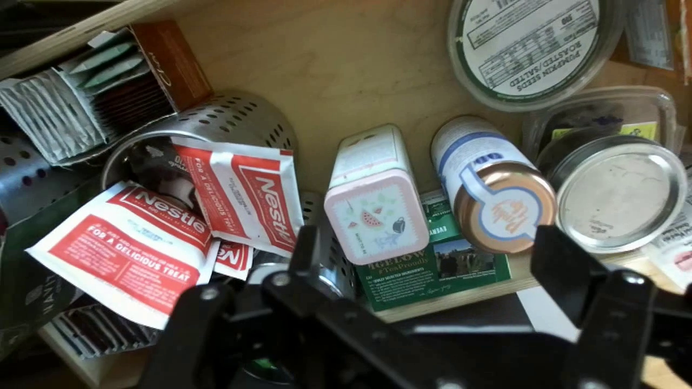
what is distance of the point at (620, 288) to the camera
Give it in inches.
approx. 4.3 inches

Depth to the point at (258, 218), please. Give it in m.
approx. 0.276 meters

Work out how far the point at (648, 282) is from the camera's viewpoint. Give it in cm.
approx. 11.3 centimeters

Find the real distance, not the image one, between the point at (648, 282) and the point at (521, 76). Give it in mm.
approx. 221 millimeters

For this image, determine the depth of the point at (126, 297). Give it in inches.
approx. 9.5 inches

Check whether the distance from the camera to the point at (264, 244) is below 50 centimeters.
yes

